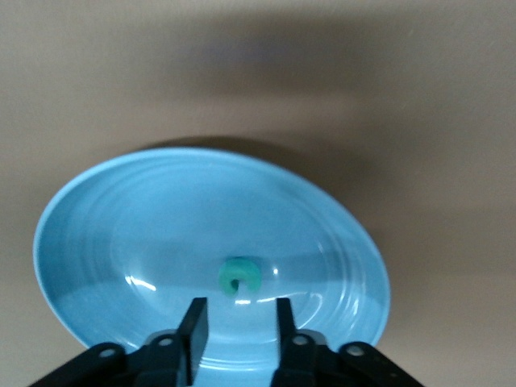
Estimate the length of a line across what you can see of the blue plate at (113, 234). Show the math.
True span ≈ 18.5 cm
Opposite edges: (34, 267), (384, 267)
Apparent span = 384 - 34 = 350 px
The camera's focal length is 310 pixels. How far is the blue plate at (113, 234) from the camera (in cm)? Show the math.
Depth = focal length × true span / apparent span = 310 × 18.5 / 350 = 16.4 cm
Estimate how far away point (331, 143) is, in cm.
14.9
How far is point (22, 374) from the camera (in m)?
0.280
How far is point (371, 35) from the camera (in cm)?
12.4
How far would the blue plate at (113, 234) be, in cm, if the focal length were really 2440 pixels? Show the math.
Depth = focal length × true span / apparent span = 2440 × 18.5 / 350 = 129.0 cm
